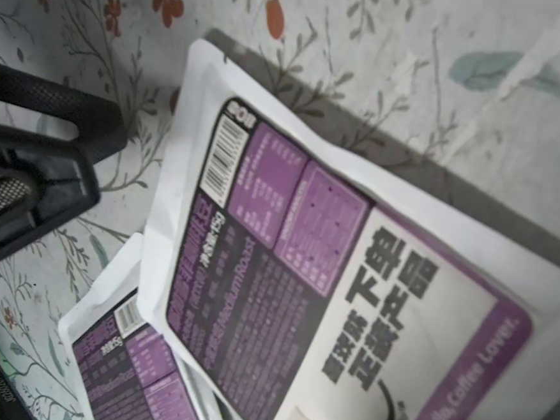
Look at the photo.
Q: Guess how far point x=292, y=7 is from the lens. Reply in plain English.
A: The camera depth at point x=292, y=7 is 4.5 in.
Q: is point x=339, y=371 further away than 1.7 in from cam
A: yes
Q: Estimate the camera's range to point x=199, y=30. Reply in plain English.
A: Looking through the camera, point x=199, y=30 is about 5.5 in away.
Q: Which would the camera see as farther away: point x=154, y=66 or point x=364, y=53? Reply in plain English.
A: Of point x=154, y=66 and point x=364, y=53, the camera is farther from point x=154, y=66.
Q: I want to know how far point x=222, y=324 is from the camera. Reply in plain English.
A: The estimated depth of point x=222, y=324 from the camera is 5.2 in.
Q: Find the depth of point x=170, y=175. Reply in plain English.
A: Point x=170, y=175 has a depth from the camera of 5.9 in.
Q: If you measured straight from point x=199, y=30 to point x=364, y=53 with a ruler, what would you get? Reply in plain English.
A: A straight line from point x=199, y=30 to point x=364, y=53 would be 2.4 in long.
